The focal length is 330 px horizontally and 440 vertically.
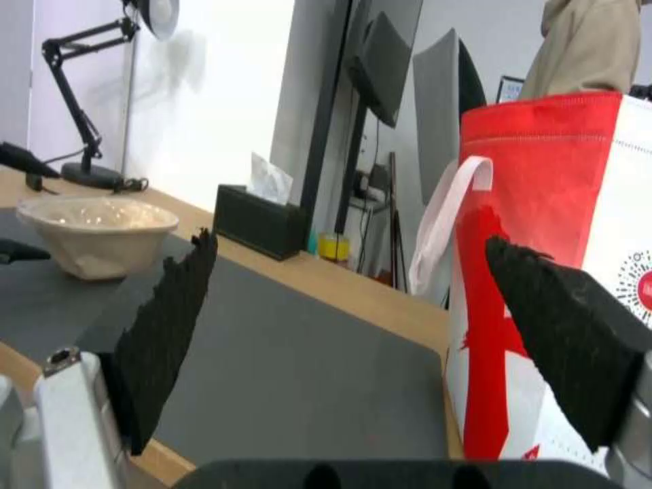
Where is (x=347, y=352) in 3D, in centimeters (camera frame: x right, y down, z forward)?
(3.1, 12.8, 51.4)

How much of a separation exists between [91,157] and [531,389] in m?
1.098

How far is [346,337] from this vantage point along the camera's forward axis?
0.549m

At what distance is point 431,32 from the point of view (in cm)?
285.5

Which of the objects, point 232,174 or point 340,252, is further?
point 340,252

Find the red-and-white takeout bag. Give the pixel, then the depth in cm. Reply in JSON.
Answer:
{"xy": [557, 204], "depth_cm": 24.6}

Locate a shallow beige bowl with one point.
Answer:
(95,227)

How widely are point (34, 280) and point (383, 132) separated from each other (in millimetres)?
2818

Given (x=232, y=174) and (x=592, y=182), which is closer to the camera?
(x=592, y=182)

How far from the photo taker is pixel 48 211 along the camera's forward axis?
466 millimetres

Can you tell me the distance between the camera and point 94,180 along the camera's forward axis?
92.7 centimetres

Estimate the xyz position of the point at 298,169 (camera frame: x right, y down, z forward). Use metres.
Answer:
(-0.103, -0.197, 1.159)

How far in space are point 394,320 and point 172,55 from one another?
89.7 cm

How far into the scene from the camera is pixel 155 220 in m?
0.563

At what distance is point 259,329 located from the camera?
491 mm

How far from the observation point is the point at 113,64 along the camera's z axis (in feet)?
3.473

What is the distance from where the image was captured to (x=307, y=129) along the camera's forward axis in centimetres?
113.9

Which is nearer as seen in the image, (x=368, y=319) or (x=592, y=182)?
(x=592, y=182)

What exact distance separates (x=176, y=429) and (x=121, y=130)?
3.393 ft
